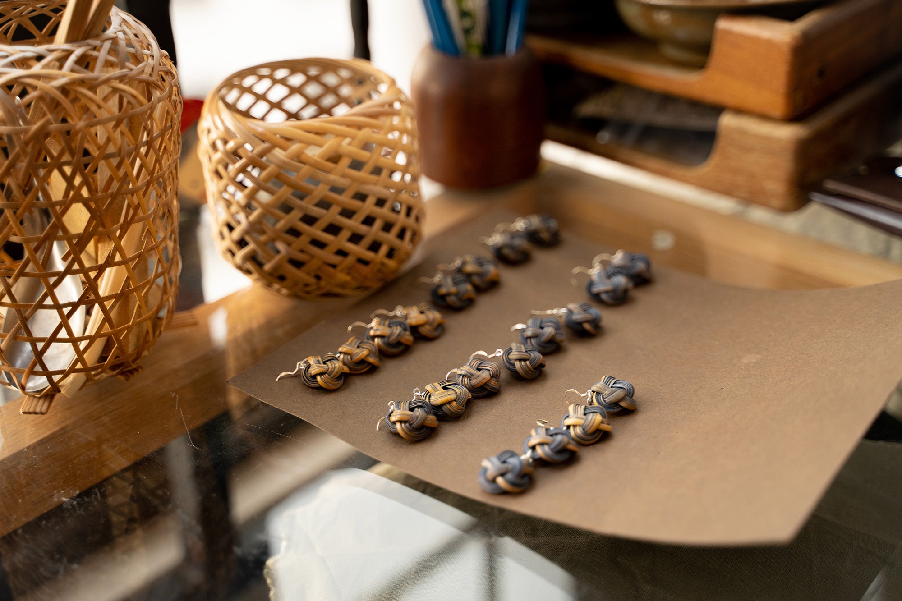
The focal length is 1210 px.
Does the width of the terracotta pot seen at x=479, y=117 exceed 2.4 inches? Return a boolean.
true

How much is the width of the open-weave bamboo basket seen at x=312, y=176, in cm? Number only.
11.9

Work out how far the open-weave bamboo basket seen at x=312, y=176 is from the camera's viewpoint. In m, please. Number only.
0.642

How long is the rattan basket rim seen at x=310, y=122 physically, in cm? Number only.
10.5

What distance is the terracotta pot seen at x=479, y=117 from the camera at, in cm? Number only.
81.2

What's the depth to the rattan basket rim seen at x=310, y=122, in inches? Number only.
25.2

